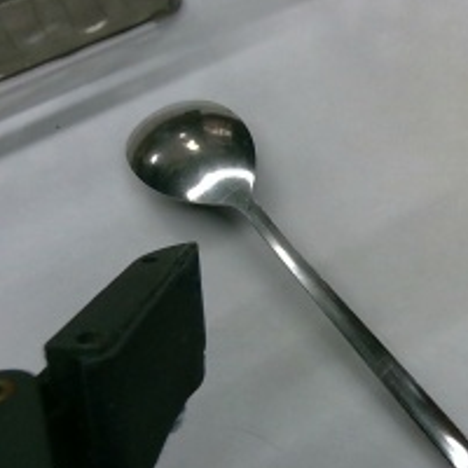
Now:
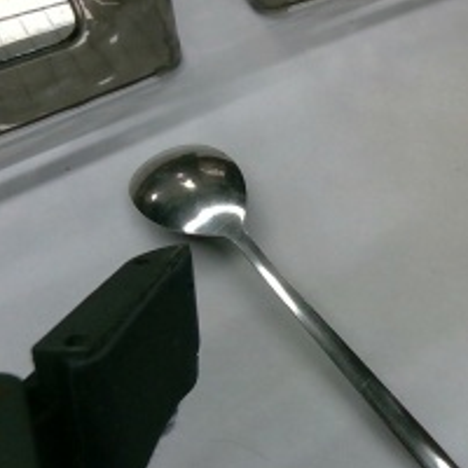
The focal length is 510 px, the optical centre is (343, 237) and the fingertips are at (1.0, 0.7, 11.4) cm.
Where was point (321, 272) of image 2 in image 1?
[338, 245]
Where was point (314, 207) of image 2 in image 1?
[331, 172]
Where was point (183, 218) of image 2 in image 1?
[185, 184]
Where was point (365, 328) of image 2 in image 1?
[386, 307]
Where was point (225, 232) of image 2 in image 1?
[232, 201]
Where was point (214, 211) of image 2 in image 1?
[219, 177]
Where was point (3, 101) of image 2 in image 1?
out of view
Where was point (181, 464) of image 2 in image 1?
[190, 452]
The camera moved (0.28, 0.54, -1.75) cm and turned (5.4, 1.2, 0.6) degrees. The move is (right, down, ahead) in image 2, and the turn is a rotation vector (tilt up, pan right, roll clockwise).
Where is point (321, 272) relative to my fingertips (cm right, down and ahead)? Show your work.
In image 1: (338, 245)
Lens distortion: small
Corrected for the turn = (338, 245) rotated by (-5.4, -1.2, -0.6) degrees = (328, 293)
Parallax in y = 293 - 272 = 21 px
Pixels from centre = 293 - 237 = 56 px
Depth = (focal length × move down - pixels from centre × move ahead) / parallax = (510 × 0.54 - 56 × (-1.75)) / 21 = (275.4 - (-98)) / 21 = 373.4 / 21 = 17.8 cm
Right of the camera = (x - centre x) × depth / focal length = (321 - 343) × 17.8 / 510 = -0.8 cm
Down from the camera = (y - centre y) × depth / focal length = (272 - 237) × 17.8 / 510 = 1.2 cm
From the fingertips = (right, down, depth) - fingertips = (-0.8, 1.2, 17.8) - (1.0, 0.7, 11.4) = (-1.8, 0.5, 6.4) cm
Would closing now pinch that exact spot? no
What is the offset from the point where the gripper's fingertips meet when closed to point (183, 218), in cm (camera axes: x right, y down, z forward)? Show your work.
In image 1: (185, 184)
Lens distortion: small
Corrected for the turn = (185, 184) rotated by (-5.4, -1.2, -0.6) degrees = (174, 234)
Parallax in y = 234 - 218 = 16 px
Pixels from centre = 234 - 237 = -3 px
Depth = (focal length × move down - pixels from centre × move ahead) / parallax = (510 × 0.54 - (-3) × (-1.75)) / 16 = (275.4 - 5.25) / 16 = 270.15 / 16 = 16.9 cm
Right of the camera = (x - centre x) × depth / focal length = (183 - 343) × 16.9 / 510 = -5.3 cm
Down from the camera = (y - centre y) × depth / focal length = (218 - 237) × 16.9 / 510 = -0.6 cm
From the fingertips = (right, down, depth) - fingertips = (-5.3, -0.6, 16.9) - (1.0, 0.7, 11.4) = (-6.3, -1.3, 5.5) cm
Would closing now pinch that exact spot? no
